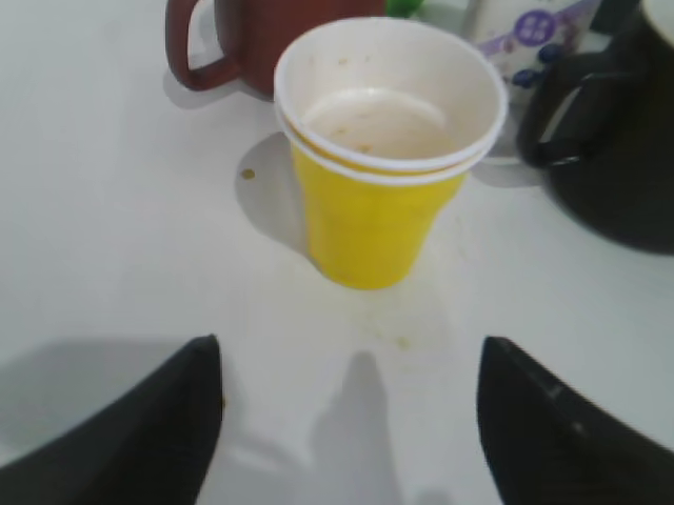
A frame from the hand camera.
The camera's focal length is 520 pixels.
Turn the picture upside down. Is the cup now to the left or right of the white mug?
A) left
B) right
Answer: B
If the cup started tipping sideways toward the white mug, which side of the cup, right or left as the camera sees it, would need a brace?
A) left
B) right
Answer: B
